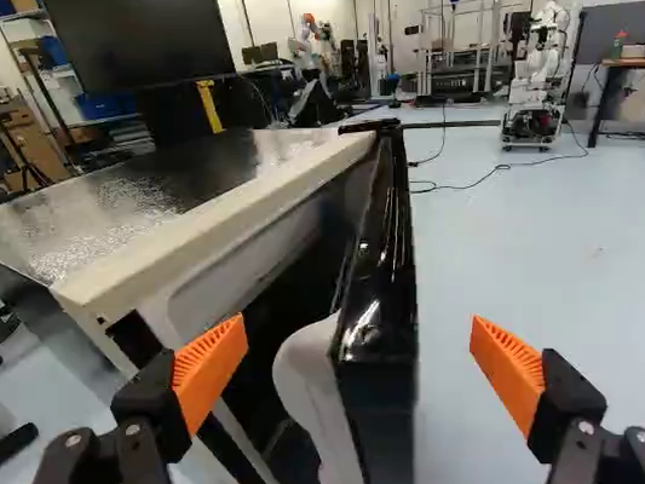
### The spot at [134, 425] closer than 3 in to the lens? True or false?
False

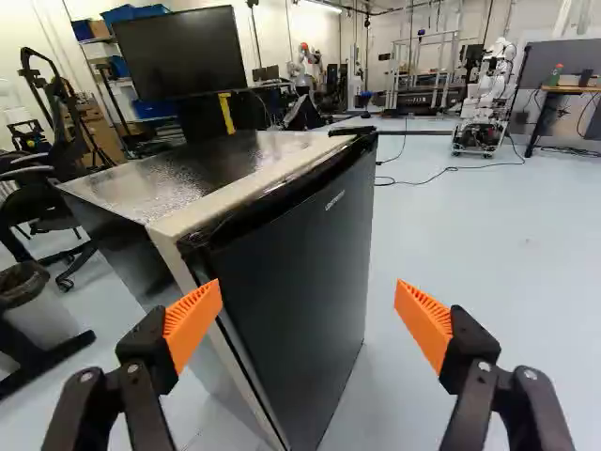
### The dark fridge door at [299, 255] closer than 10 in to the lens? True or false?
False

